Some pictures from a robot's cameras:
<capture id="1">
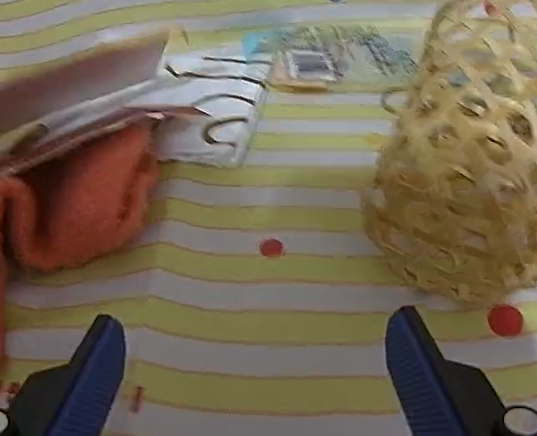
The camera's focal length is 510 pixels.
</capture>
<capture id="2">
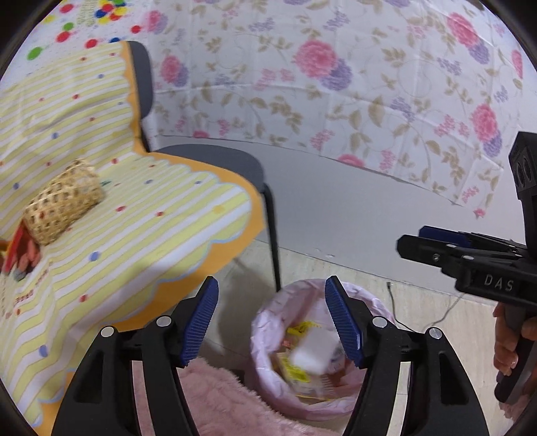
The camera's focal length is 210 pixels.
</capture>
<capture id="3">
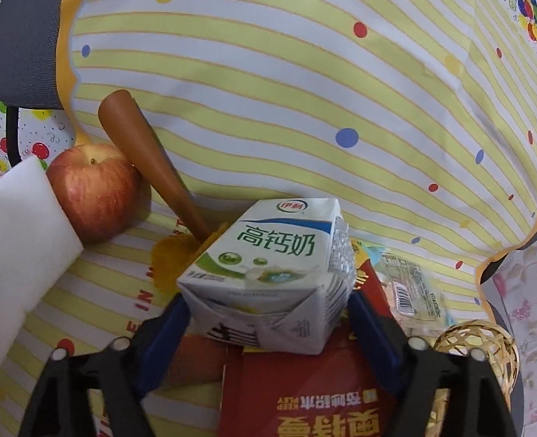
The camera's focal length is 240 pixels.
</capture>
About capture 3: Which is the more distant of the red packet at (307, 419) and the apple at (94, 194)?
The apple.

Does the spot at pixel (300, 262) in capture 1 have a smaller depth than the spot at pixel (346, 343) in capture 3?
No.

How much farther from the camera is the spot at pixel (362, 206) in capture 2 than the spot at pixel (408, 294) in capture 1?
399mm.

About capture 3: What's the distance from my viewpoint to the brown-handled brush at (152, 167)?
139mm.

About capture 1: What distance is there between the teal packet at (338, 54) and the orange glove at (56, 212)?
203mm.

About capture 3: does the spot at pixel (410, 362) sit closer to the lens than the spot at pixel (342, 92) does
Yes.

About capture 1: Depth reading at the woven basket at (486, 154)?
148mm.

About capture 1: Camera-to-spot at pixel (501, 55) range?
172mm.

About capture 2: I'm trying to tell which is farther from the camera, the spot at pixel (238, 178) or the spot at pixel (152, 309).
The spot at pixel (238, 178).

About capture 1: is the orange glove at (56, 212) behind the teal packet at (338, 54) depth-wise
No.

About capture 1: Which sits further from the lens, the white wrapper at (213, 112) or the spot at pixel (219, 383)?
The white wrapper at (213, 112).

